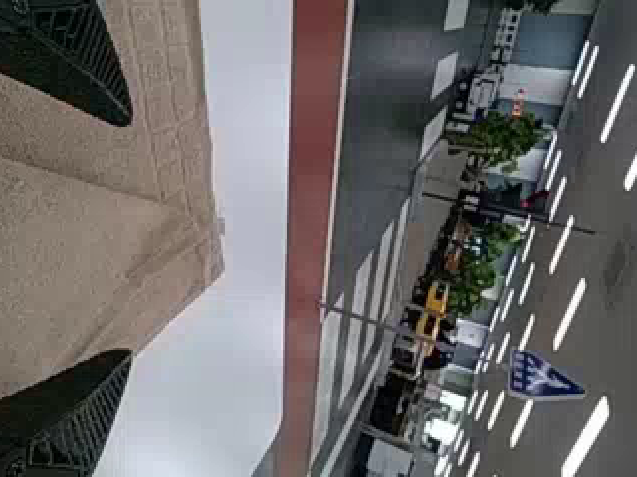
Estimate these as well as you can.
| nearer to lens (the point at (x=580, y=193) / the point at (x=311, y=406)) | The point at (x=311, y=406). |
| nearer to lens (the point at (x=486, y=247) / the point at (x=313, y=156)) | The point at (x=313, y=156). |
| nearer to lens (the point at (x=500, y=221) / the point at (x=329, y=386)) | The point at (x=329, y=386). |
